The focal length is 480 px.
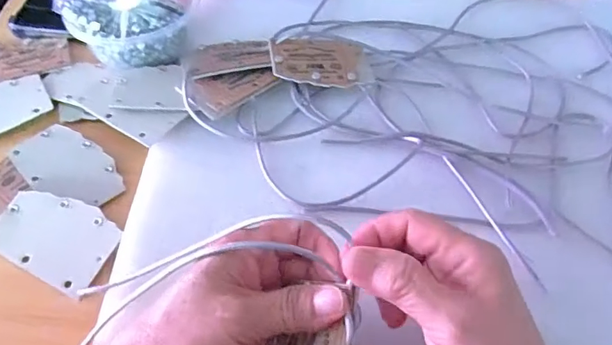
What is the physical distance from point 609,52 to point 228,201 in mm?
372

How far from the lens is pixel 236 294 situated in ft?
0.770

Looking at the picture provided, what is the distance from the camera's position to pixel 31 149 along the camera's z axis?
369mm

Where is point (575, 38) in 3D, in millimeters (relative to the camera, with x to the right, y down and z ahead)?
(252, -125, 453)

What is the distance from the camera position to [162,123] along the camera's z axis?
1.228ft

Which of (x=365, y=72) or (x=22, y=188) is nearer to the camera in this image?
(x=22, y=188)

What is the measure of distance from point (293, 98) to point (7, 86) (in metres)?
0.243

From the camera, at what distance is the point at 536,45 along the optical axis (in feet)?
1.468

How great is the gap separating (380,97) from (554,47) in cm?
18.0

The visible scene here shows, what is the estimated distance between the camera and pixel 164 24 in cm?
40.1

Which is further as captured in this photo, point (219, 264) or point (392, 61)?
point (392, 61)

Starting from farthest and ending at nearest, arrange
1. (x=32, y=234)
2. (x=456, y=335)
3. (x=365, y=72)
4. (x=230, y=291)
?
(x=365, y=72)
(x=32, y=234)
(x=230, y=291)
(x=456, y=335)

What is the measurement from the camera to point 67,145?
14.62 inches

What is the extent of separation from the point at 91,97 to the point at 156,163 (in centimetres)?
9.1

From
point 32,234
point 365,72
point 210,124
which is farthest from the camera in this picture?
point 365,72

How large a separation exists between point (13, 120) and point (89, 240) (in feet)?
0.461

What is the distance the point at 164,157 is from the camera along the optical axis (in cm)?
35.8

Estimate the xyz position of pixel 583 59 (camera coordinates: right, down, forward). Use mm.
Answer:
(249, -101, 435)

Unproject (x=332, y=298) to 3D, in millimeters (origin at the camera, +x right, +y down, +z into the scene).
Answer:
(13, 61, 234)

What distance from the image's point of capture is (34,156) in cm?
36.6

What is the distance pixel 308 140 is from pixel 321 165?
0.024m

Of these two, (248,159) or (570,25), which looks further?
(570,25)

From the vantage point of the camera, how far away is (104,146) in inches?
14.81
